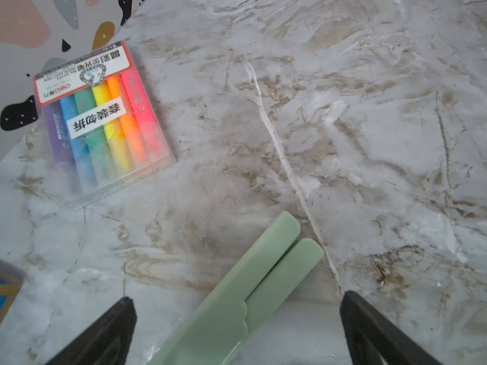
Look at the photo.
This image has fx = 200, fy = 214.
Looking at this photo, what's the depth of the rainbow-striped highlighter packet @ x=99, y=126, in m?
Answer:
0.178m
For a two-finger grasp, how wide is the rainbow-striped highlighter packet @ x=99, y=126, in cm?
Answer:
9.5cm
